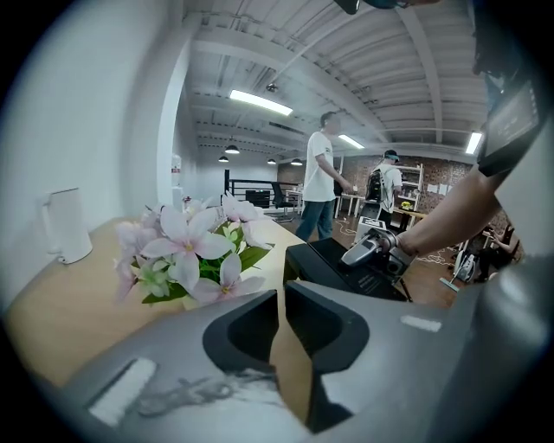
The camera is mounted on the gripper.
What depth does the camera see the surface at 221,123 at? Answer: Maybe 3.66 metres.
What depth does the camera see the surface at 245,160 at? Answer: Maybe 5.14 metres.
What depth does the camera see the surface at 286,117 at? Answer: Maybe 3.23 metres.
